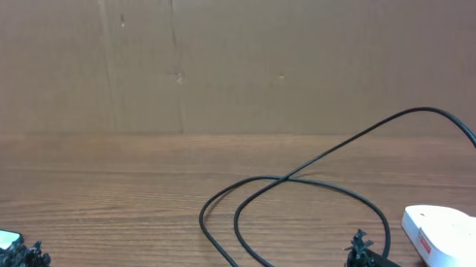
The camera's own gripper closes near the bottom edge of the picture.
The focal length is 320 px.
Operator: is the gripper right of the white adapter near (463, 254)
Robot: No
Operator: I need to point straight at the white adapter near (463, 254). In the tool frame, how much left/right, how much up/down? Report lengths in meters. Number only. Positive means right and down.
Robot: [0.221, 0.117]
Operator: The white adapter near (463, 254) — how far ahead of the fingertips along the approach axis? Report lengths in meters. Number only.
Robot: 0.127
